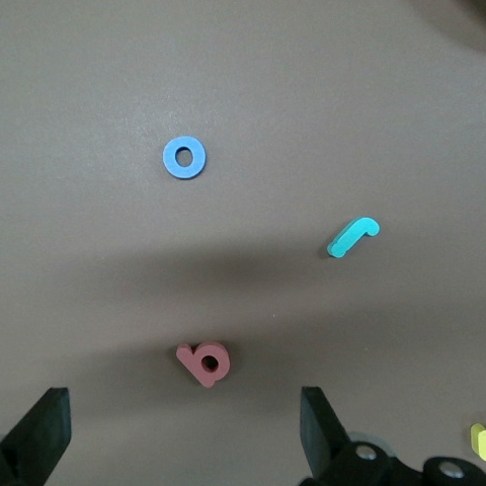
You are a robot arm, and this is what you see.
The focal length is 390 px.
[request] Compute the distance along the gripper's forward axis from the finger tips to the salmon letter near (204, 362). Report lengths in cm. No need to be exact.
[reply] Close to 8 cm.
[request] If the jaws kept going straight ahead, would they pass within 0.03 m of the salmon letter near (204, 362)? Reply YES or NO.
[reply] YES
